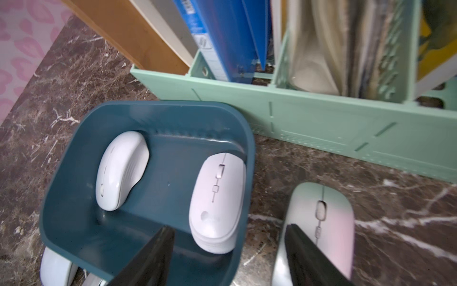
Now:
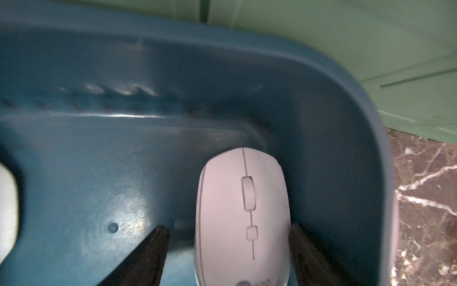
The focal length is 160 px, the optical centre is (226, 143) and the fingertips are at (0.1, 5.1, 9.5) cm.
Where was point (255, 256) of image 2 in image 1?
[214, 200]
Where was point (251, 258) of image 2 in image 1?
[211, 201]
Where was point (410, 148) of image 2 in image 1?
[391, 181]
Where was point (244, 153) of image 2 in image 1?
[225, 155]
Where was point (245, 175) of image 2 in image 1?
[221, 164]
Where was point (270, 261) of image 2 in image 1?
[221, 206]
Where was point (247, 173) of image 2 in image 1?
[222, 163]
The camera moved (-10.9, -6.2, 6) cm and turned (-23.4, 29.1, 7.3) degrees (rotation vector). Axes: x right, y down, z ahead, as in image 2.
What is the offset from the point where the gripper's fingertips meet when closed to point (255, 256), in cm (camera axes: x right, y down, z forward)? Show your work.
Same point in image 1: (214, 200)
Lens distortion: small
Without the rotation = (214, 200) rotated by (23.4, -29.1, -7.3) degrees = (128, 142)
Shift in x = 128 - 255 = -127 px
Pixels from centre = 128 - 226 = -98 px
Depth = (focal length * move right - pixels from centre * move ahead) / shift = (160 * (-10.9) - (-98) * 6) / (-127) = (-1744 - (-588)) / (-127) = -1156 / (-127) = 9.1 cm
Right of the camera ≈ 1.6 cm
Down from the camera ≈ 5.9 cm
Offset = (right, down, depth) - fingertips = (1.6, 5.9, 9.1) - (0.1, 5.1, 9.5) = (1.5, 0.8, -0.4) cm
Between the fingers? yes
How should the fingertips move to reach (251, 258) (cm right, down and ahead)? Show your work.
Same point in image 1: (211, 201)
Lens distortion: small
Without the rotation = (211, 201) rotated by (23.4, -29.1, -7.3) degrees = (125, 144)
Shift in x = 125 - 251 = -126 px
Pixels from centre = 125 - 226 = -101 px
Depth = (focal length * move right - pixels from centre * move ahead) / shift = (160 * (-10.9) - (-101) * 6) / (-126) = (-1744 - (-606)) / (-126) = -1138 / (-126) = 9.0 cm
Right of the camera ≈ 1.4 cm
Down from the camera ≈ 6.0 cm
Offset = (right, down, depth) - fingertips = (1.4, 6.0, 9.0) - (0.1, 5.1, 9.5) = (1.3, 0.9, -0.5) cm
Between the fingers? yes
